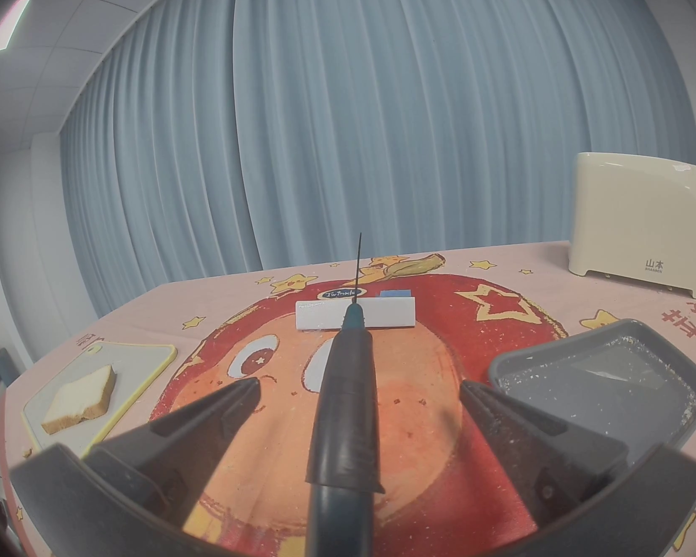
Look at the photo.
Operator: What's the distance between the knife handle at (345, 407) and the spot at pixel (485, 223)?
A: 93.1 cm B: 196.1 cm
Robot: A
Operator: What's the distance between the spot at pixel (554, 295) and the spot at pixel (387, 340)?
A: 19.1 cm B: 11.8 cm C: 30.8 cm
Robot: A
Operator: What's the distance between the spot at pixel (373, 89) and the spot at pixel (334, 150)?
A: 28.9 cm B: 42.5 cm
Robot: A
